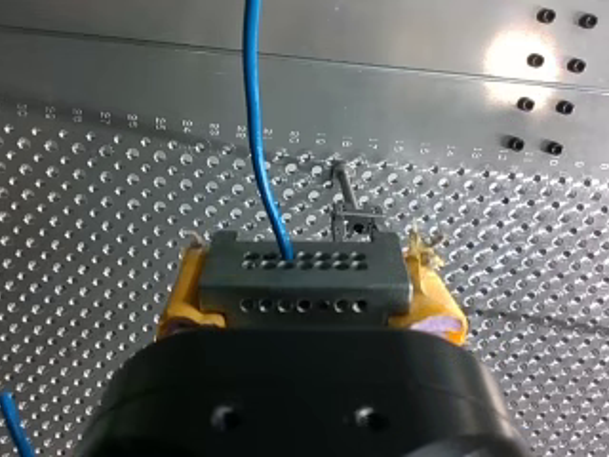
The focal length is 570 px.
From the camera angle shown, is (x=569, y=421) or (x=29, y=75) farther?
(x=569, y=421)

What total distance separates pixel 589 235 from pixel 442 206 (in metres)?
0.12

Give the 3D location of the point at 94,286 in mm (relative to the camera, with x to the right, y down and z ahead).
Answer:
(-175, 48, 474)

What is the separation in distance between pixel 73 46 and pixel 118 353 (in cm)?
25.7

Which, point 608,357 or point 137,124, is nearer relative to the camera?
point 137,124

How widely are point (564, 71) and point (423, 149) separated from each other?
11.2 cm

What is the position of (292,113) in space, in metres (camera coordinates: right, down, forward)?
(-0.009, -0.085, 0.421)

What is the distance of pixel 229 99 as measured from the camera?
1.367ft

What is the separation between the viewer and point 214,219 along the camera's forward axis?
454mm

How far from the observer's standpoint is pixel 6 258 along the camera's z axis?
46.3cm

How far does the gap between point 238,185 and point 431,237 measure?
160 mm

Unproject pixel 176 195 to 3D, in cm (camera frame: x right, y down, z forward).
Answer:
(-10.1, -2.6, 44.9)

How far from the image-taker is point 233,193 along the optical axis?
1.459 ft

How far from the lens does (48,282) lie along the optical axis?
0.47 m

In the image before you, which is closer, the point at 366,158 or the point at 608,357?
the point at 366,158

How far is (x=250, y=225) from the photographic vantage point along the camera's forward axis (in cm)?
46.0

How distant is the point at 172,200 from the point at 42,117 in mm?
110

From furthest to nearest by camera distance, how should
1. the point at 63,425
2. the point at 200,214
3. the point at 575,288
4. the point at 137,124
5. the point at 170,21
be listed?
the point at 63,425 → the point at 575,288 → the point at 200,214 → the point at 137,124 → the point at 170,21

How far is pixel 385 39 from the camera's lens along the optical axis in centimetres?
40.2

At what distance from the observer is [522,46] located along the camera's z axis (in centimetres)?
40.6

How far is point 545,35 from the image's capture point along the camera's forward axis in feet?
1.32

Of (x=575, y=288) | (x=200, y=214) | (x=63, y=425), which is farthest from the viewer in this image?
(x=63, y=425)

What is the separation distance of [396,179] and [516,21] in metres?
0.14
